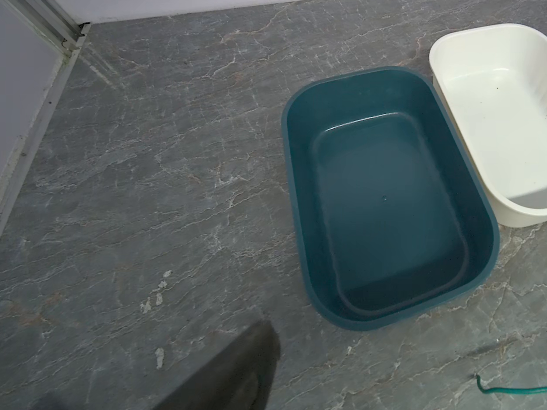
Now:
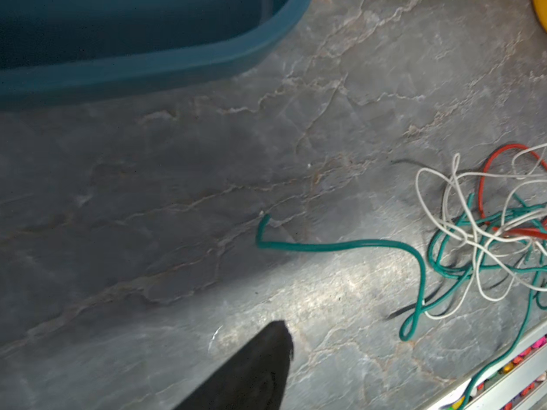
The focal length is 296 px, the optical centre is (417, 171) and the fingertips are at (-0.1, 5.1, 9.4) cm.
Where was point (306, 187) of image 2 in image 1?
[498, 356]
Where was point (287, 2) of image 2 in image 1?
[489, 260]
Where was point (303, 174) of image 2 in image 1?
[495, 346]
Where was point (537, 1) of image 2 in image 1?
out of view
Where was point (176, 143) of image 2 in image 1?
[431, 331]
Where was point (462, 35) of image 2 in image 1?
out of view
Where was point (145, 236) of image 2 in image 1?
[421, 388]
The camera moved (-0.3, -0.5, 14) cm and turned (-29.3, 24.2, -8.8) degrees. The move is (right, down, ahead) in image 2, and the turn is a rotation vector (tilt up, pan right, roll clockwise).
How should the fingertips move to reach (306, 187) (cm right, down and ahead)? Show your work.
Match in image 1: (498, 356)
Lens distortion: small
Corrected for the turn = (498, 356) rotated by (29.3, -24.2, 8.8) degrees = (352, 182)
Shift in x = 352 - 306 = 46 px
Pixels from centre = 352 - 417 = -65 px
Depth = (focal length * move right - pixels from centre * move ahead) / shift = (296 * (-0.3) - (-65) * 14) / 46 = (-88.8 - (-910)) / 46 = 821.2 / 46 = 17.9 cm
Right of the camera = (x - centre x) * depth / focal length = (306 - 417) * 17.9 / 296 = -6.7 cm
Down from the camera = (y - centre y) * depth / focal length = (187 - 171) * 17.9 / 296 = 1.0 cm
From the fingertips = (right, down, depth) - fingertips = (-6.7, 1.0, 17.9) - (-0.1, 5.1, 9.4) = (-6.6, -4.1, 8.5) cm
If I closed now, would that point be between the fingertips? no
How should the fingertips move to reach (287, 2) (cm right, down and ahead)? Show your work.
Match in image 1: (489, 260)
Lens distortion: small, but non-square pixels can throw off triangulation
Estimated depth: about 10.2 cm
Right of the camera: about -4.5 cm
Down from the camera: about -5.4 cm
From the fingertips = (right, down, depth) - fingertips = (-4.5, -5.4, 10.2) - (-0.1, 5.1, 9.4) = (-4.4, -10.5, 0.8) cm
If I closed now, would that point be between the fingertips? no
